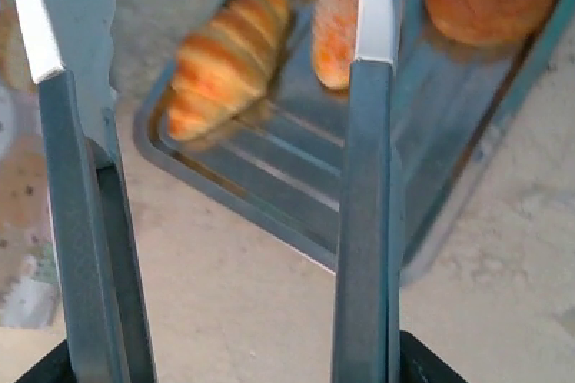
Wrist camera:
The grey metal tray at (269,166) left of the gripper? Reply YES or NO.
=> NO
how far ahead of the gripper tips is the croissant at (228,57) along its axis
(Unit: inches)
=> Something like 13.4 in.
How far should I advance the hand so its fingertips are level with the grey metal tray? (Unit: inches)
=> Around 12.5 in to go.
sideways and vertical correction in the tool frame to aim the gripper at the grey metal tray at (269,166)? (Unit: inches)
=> Shift 1.0 in right and 5.0 in down.
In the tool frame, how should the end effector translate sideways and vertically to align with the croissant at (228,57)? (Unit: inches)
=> Move the gripper 0.3 in left and 1.9 in down.
